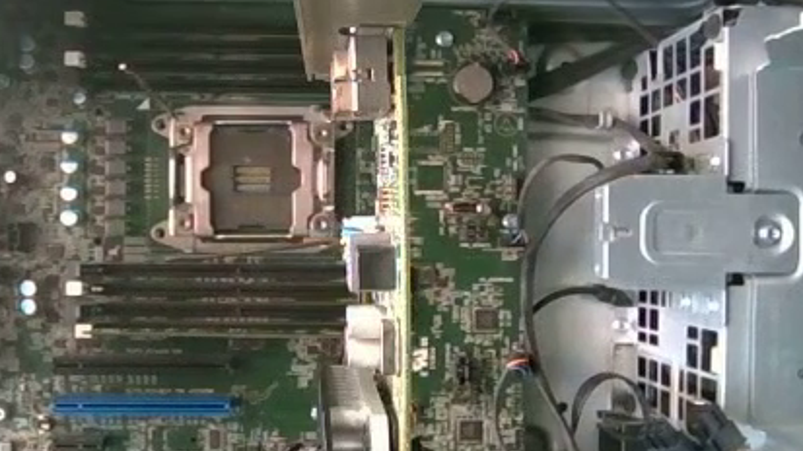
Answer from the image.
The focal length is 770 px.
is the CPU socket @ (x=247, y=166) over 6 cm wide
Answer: yes
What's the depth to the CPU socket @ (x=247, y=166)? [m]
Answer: Around 0.393 m.
